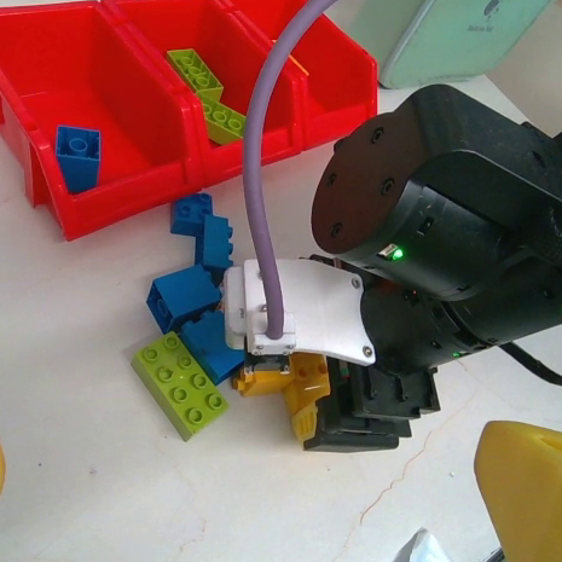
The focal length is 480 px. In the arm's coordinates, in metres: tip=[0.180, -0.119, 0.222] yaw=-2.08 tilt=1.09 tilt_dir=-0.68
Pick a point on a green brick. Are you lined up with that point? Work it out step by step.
Green brick: pixel (185, 393)
Going straight down, the gripper lands at: (117, 546)
Offset right in the image ≈ 0.028 m
Offset up in the image ≈ 0.083 m
Image right, in the arm's axes = (cos(yaw), sin(yaw)) = (cos(-2.08), sin(-2.08)) = (-0.487, -0.873)
Image up, in the arm's axes = (-sin(yaw), cos(yaw)) = (0.873, -0.487)
Move = offset right × image right + offset up × image up = 0.028 × (-0.487, -0.873) + 0.083 × (0.873, -0.487) = (0.059, -0.065) m
New position = tip + move = (0.180, -0.119) + (0.059, -0.065) = (0.239, -0.184) m
Distance to move = √(0.059² + (-0.065)²) = 0.088 m
Lined up (within 0.02 m)? 0.088 ≥ 0.02, so no
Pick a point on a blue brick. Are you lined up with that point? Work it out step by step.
Blue brick: pixel (183, 295)
Going straight down, the gripper lands at: (117, 546)
Offset right in the image ≈ 0.021 m
Offset up in the image ≈ 0.147 m
Image right, in the arm's axes = (cos(yaw), sin(yaw)) = (cos(-2.08), sin(-2.08)) = (-0.487, -0.873)
Image up, in the arm's axes = (-sin(yaw), cos(yaw)) = (0.873, -0.487)
Move = offset right × image right + offset up × image up = 0.021 × (-0.487, -0.873) + 0.147 × (0.873, -0.487) = (0.118, -0.090) m
New position = tip + move = (0.180, -0.119) + (0.118, -0.090) = (0.298, -0.209) m
Distance to move = √(0.118² + (-0.090)²) = 0.148 m
Lined up (within 0.02 m)? 0.148 ≥ 0.02, so no
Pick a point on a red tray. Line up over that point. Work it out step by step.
Red tray: pixel (82, 65)
Going straight down, the gripper lands at: (117, 546)
Offset right in the image ≈ -0.085 m
Offset up in the image ≈ 0.370 m
Image right, in the arm's axes = (cos(yaw), sin(yaw)) = (cos(-2.08), sin(-2.08)) = (-0.487, -0.873)
Image up, in the arm's axes = (-sin(yaw), cos(yaw)) = (0.873, -0.487)
Move = offset right × image right + offset up × image up = -0.085 × (-0.487, -0.873) + 0.370 × (0.873, -0.487) = (0.364, -0.106) m
New position = tip + move = (0.180, -0.119) + (0.364, -0.106) = (0.544, -0.225) m
Distance to move = √(0.364² + (-0.106)²) = 0.379 m
Lined up already (within 0.02 m)? 0.379 ≥ 0.02, so no
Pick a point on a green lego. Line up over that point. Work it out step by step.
Green lego: pixel (225, 123)
Going straight down, the gripper lands at: (117, 546)
Offset right in the image ≈ 0.051 m
Offset up in the image ≈ 0.344 m
Image right, in the arm's axes = (cos(yaw), sin(yaw)) = (cos(-2.08), sin(-2.08)) = (-0.487, -0.873)
Image up, in the arm's axes = (-sin(yaw), cos(yaw)) = (0.873, -0.487)
Move = offset right × image right + offset up × image up = 0.051 × (-0.487, -0.873) + 0.344 × (0.873, -0.487) = (0.275, -0.212) m
New position = tip + move = (0.180, -0.119) + (0.275, -0.212) = (0.455, -0.331) m
Distance to move = √(0.275² + (-0.212)²) = 0.347 m
Lined up already (within 0.02 m)? 0.347 ≥ 0.02, so no
